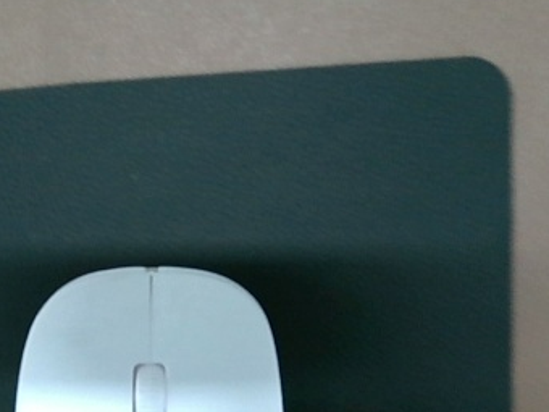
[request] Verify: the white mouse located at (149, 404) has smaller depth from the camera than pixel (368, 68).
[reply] Yes
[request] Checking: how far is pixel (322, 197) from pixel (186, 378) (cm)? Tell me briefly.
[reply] Around 6 cm, point to point.
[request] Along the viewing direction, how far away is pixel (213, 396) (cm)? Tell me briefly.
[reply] Roughly 13 cm.
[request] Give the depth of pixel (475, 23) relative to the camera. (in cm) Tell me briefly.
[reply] Maybe 17 cm.
